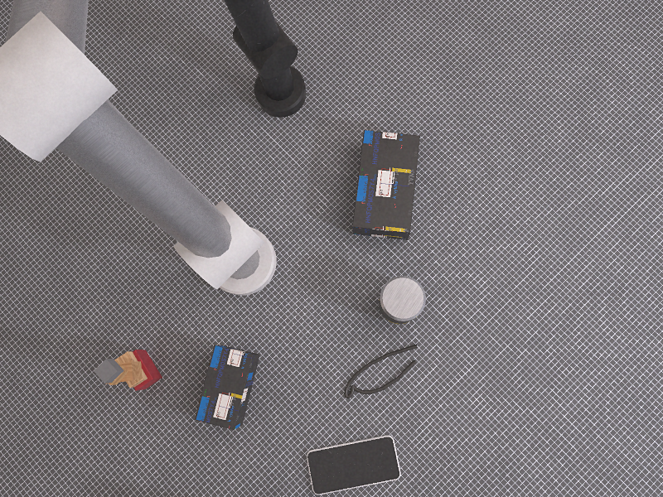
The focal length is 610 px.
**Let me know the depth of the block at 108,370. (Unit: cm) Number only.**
92.3

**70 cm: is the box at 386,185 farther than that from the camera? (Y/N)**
Y

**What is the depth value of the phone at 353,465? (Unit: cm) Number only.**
103.6

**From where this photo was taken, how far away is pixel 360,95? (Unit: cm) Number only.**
115.7

